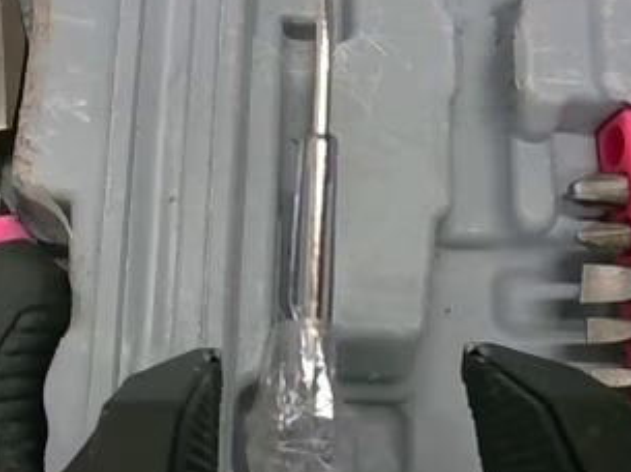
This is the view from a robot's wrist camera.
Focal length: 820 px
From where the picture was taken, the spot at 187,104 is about 12.3 cm away.
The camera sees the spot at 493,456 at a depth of 9.2 cm.
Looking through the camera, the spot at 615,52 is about 13.3 cm away.
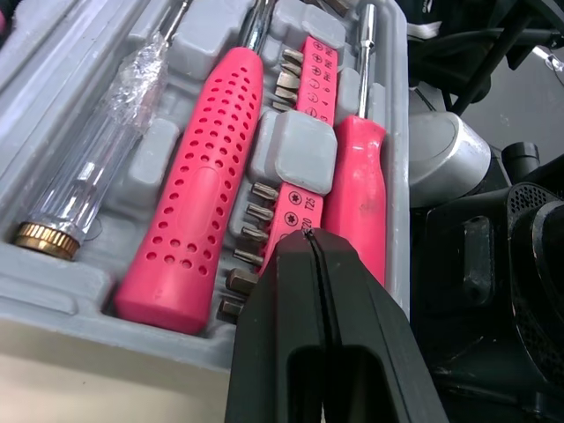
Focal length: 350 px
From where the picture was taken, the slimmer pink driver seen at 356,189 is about 11.9 cm away.
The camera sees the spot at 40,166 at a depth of 8.5 cm.
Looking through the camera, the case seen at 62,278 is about 7.7 cm away.
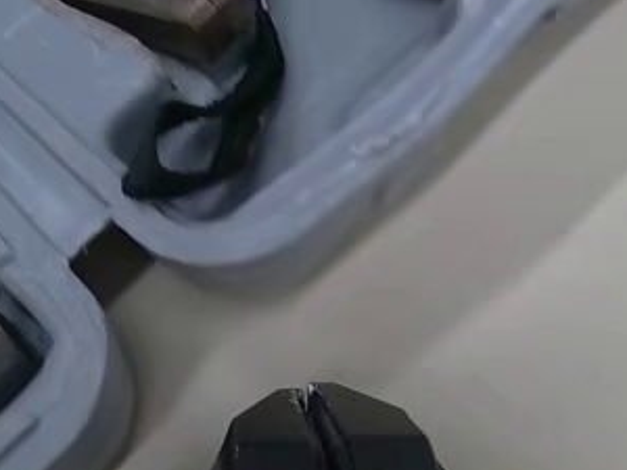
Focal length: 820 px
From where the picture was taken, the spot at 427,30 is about 12.5 cm away.
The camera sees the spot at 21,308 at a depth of 10.2 cm.
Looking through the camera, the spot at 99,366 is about 9.2 cm away.
